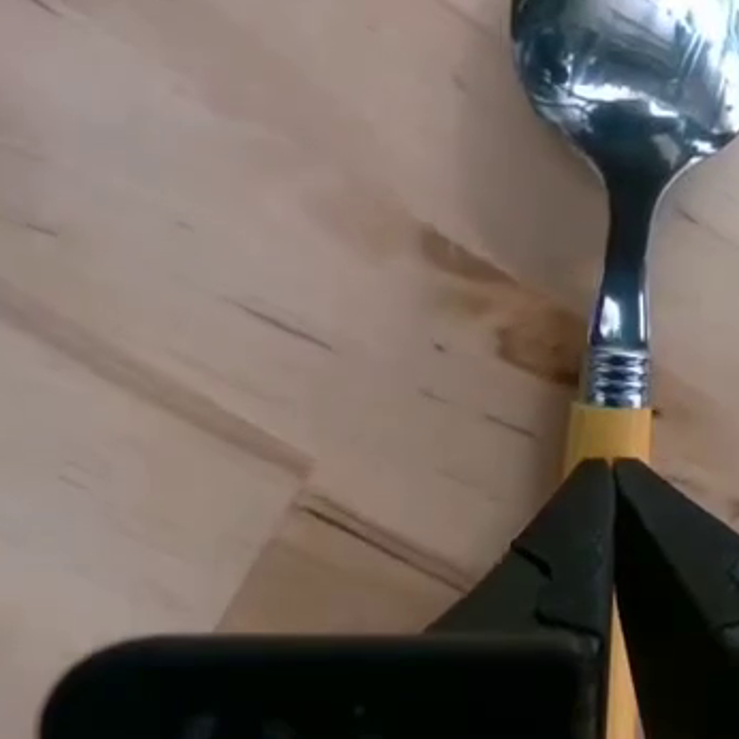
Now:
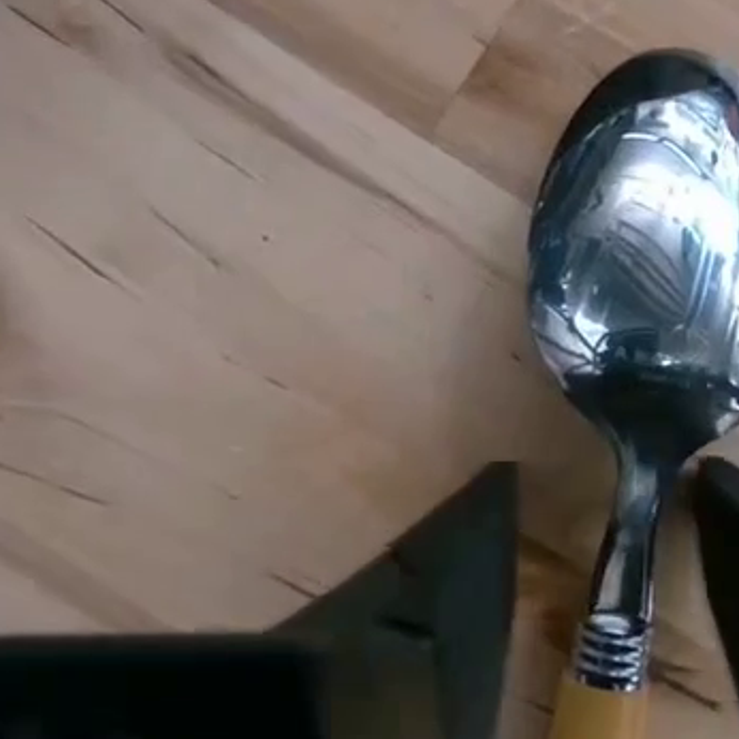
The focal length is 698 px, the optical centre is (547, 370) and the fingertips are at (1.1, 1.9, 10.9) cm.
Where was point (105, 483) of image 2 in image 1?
[57, 215]
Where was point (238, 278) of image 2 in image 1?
[185, 6]
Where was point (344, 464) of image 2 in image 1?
[303, 195]
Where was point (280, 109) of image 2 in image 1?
out of view
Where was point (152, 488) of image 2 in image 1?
[107, 219]
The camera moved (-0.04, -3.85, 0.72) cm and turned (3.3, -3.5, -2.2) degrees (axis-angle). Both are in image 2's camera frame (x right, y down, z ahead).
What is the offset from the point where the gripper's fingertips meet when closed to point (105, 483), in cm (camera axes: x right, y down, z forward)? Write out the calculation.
Match in image 1: (57, 215)
Lens distortion: small
Corrected for the turn = (57, 215) rotated by (-3.3, 3.5, 2.2) degrees = (128, 245)
Disparity in y = 245 − 483 = -238 px
Pixels from centre = 245 − 370 = -125 px
Depth = (focal length × move down − pixels from centre × move ahead) ÷ disparity = (698 × (-3.85) − (-125) × 0.72) ÷ (-238) = (-2687.3 − (-90)) ÷ (-238) = -2597.3 ÷ (-238) = 10.9 cm
Right of the camera = (x − centre x) × depth ÷ focal length = (105 − 547) × 10.9 ÷ 698 = -6.9 cm
Down from the camera = (y − centre y) × depth ÷ focal length = (483 − 370) × 10.9 ÷ 698 = 1.8 cm
Offset = (right, down, depth) − fingertips = (-6.9, 1.8, 10.9) − (1.1, 1.9, 10.9) = (-8.0, -0.1, 0.0) cm
Between the fingers? no
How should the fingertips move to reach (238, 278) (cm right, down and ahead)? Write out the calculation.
Match in image 1: (185, 6)
Lens distortion: small
Corrected for the turn = (185, 6) rotated by (-3.3, 3.5, 2.2) degrees = (259, 53)
Disparity in y = 53 − 278 = -225 px
Pixels from centre = 53 − 370 = -317 px
Depth = (focal length × move down − pixels from centre × move ahead) ÷ disparity = (698 × (-3.85) − (-317) × 0.72) ÷ (-225) = (-2687.3 − (-228.24)) ÷ (-225) = -2459.06 ÷ (-225) = 10.9 cm
Right of the camera = (x − centre x) × depth ÷ focal length = (238 − 547) × 10.9 ÷ 698 = -4.8 cm
Down from the camera = (y − centre y) × depth ÷ focal length = (278 − 370) × 10.9 ÷ 698 = -1.4 cm
Offset = (right, down, depth) − fingertips = (-4.8, -1.4, 10.9) − (1.1, 1.9, 10.9) = (-5.9, -3.3, 0.0) cm
Between the fingers? no
